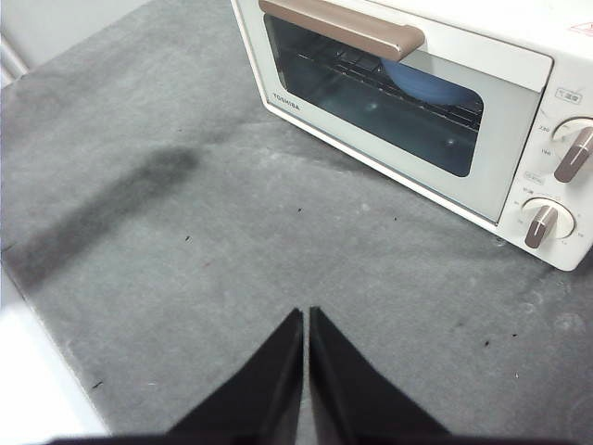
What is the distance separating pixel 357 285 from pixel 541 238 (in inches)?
6.04

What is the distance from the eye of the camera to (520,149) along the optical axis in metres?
0.282

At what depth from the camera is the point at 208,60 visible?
2.051ft

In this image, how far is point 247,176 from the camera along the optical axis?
47.9cm

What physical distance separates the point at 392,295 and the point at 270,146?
0.235 metres

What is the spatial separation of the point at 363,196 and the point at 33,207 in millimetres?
394

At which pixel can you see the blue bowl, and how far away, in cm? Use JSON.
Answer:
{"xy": [429, 82], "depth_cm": 30.4}

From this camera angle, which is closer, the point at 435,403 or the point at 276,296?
the point at 435,403

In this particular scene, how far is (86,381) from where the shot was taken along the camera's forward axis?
14.55 inches

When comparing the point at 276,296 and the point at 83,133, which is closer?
the point at 276,296

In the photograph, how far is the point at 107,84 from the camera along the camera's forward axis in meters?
0.630

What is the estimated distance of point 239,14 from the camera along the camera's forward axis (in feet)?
1.361

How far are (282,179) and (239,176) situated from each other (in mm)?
52

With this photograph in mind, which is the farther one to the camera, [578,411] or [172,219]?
[172,219]

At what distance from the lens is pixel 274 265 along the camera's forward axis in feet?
1.335

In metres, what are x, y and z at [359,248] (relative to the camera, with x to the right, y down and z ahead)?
(0.053, 0.027, 0.404)

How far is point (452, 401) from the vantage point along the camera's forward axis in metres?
0.316

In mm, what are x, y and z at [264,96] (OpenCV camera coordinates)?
(-46, -147, 493)
